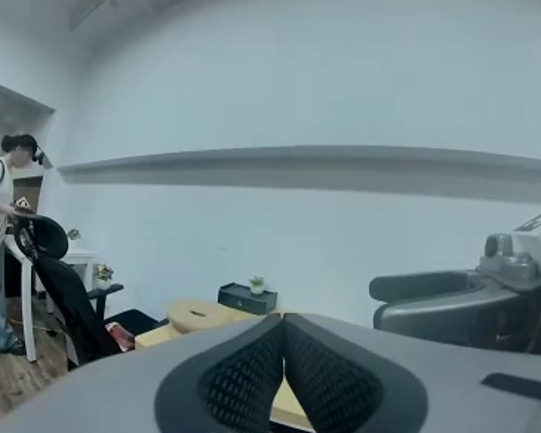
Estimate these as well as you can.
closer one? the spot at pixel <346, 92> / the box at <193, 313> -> The box at <193, 313> is closer to the camera.
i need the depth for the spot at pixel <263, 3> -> About 111.1 centimetres.
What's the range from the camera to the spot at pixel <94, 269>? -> About 155.1 centimetres.
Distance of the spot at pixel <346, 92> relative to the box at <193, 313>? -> Looks like 105.8 centimetres.
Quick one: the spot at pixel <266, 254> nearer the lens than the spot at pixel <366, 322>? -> No.
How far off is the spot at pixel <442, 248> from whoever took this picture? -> Around 83.4 centimetres.
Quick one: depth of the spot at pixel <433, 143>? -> Its depth is about 73.8 centimetres.
